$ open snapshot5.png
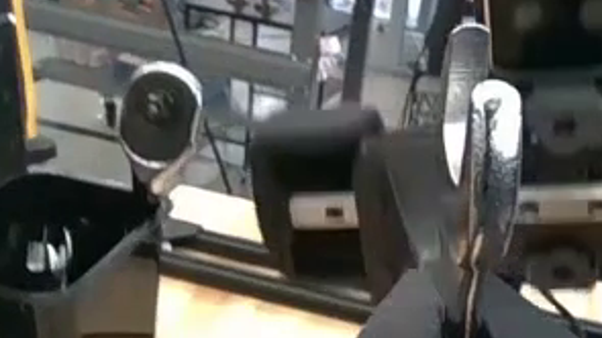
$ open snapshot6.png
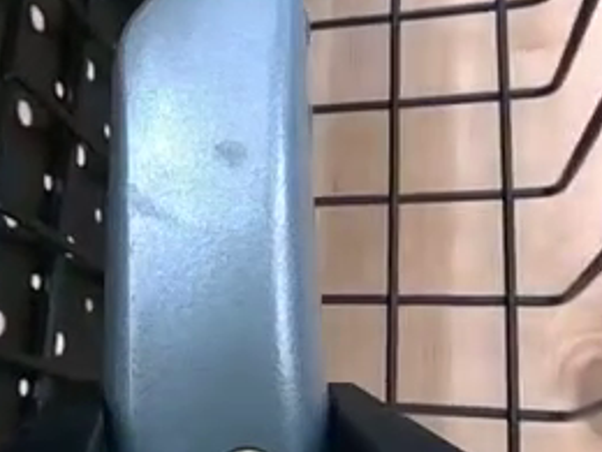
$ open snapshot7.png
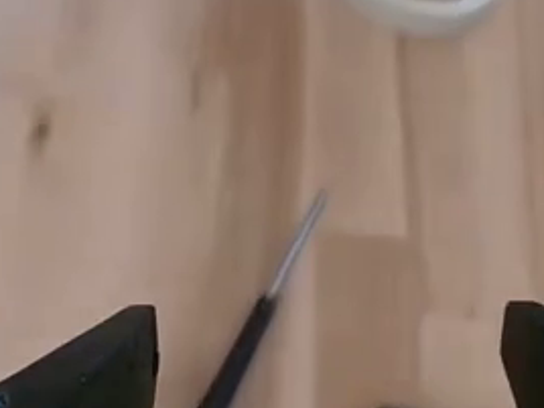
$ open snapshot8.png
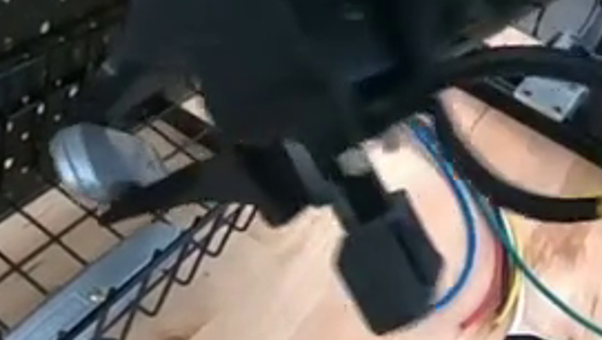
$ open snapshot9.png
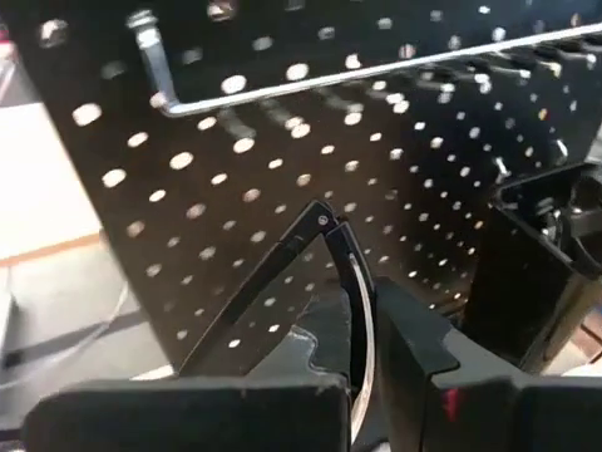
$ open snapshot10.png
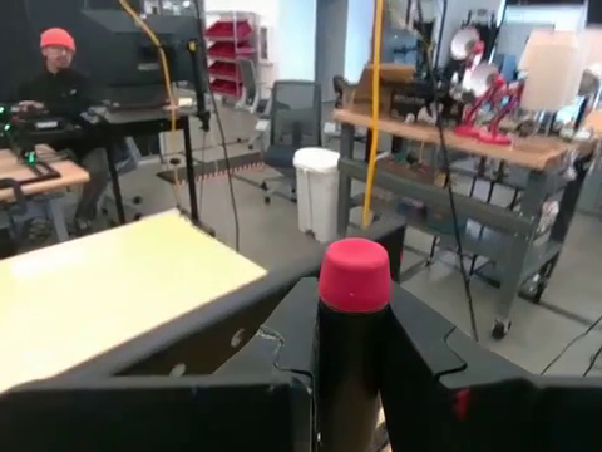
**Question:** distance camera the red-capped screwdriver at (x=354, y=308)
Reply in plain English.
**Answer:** 8.3 cm, roughly.

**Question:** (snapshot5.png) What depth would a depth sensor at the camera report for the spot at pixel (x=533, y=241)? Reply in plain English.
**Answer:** The camera is 20.0 cm from the spot at pixel (x=533, y=241).

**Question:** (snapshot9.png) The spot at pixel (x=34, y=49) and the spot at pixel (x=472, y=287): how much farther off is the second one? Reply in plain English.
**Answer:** Looks like 15.0 cm.

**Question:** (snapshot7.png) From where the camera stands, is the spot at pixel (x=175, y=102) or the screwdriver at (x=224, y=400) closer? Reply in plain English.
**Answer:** Should be the screwdriver at (x=224, y=400).

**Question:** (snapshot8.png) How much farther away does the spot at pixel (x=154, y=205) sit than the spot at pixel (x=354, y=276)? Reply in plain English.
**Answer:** The spot at pixel (x=154, y=205) sits 3.3 cm further back.

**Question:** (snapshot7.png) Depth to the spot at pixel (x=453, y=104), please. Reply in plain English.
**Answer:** Roughly 34.4 cm from the viewpoint.

